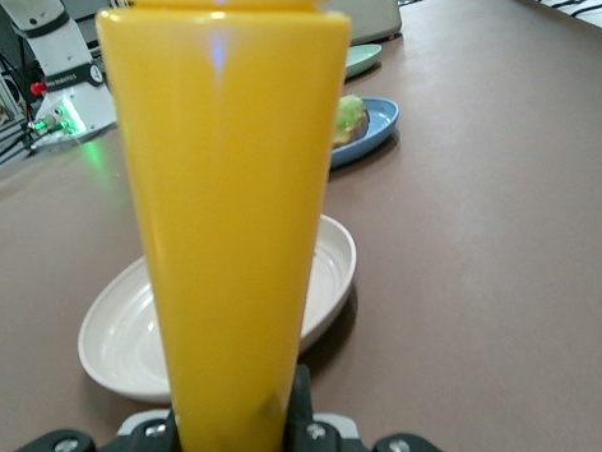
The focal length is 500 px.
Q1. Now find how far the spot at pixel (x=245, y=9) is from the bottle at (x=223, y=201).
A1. It's about 2.7cm.

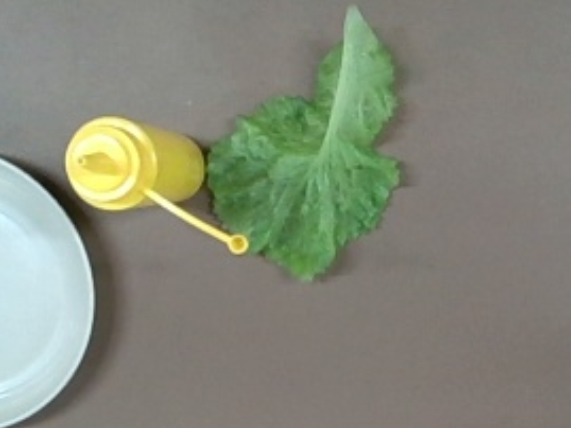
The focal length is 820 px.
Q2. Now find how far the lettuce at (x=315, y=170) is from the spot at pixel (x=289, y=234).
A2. It's about 4.8cm.

